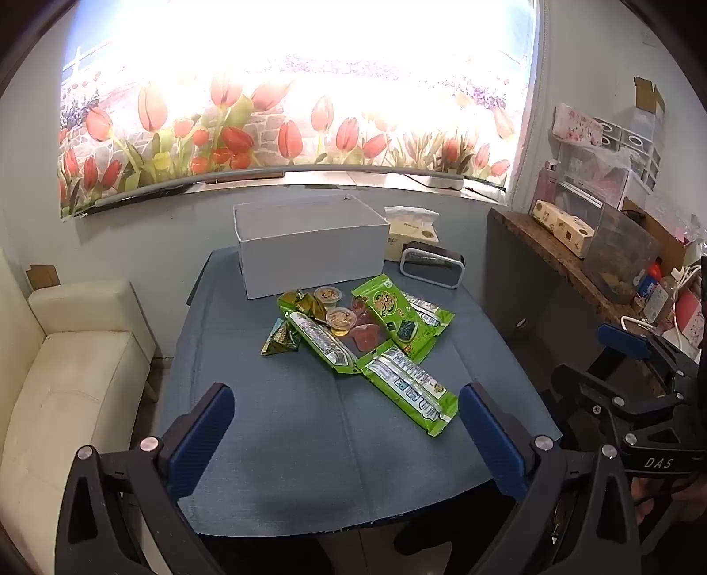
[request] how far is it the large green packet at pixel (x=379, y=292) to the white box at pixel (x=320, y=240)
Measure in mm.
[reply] 141 mm
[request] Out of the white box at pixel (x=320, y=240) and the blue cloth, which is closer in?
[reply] the blue cloth
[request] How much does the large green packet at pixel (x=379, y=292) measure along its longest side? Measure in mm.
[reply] 151 mm
